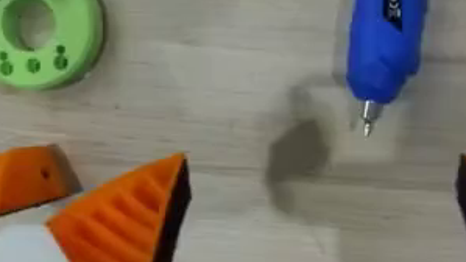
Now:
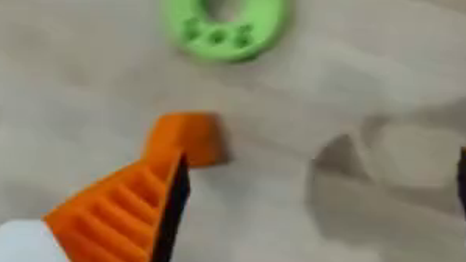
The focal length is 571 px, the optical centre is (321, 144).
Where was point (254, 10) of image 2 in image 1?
[67, 28]
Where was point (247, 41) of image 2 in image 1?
[66, 61]
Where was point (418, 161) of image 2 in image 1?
[267, 136]
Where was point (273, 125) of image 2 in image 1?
[118, 136]
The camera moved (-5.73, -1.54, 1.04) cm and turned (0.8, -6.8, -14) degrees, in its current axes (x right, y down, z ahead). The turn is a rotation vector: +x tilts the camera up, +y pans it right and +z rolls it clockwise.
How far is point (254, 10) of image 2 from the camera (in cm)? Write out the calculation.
In image 1: (67, 28)
Lens distortion: small
With the camera's turn undone = (67, 28) rotated by (-0.8, 6.8, 14) degrees = (177, -7)
Disparity in x = 177 - 254 = -77 px
Pixels from centre = 177 - 321 = -144 px
Depth = (focal length * move right - pixels from centre * move ahead) / disparity = (571 * (-5.73) - (-144) * 1.04) / (-77) = (-3271.83 - (-149.76)) / (-77) = -3122.07 / (-77) = 40.5 cm
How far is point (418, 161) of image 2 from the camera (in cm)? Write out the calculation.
In image 1: (267, 136)
Lens distortion: small
With the camera's turn undone = (267, 136) rotated by (-0.8, 6.8, 14) degrees = (337, 139)
Disparity in x = 337 - 418 = -81 px
Pixels from centre = 337 - 321 = 16 px
Depth = (focal length * move right - pixels from centre * move ahead) / disparity = (571 * (-5.73) - 16 * 1.04) / (-81) = (-3271.83 - 16.64) / (-81) = -3288.47 / (-81) = 40.6 cm
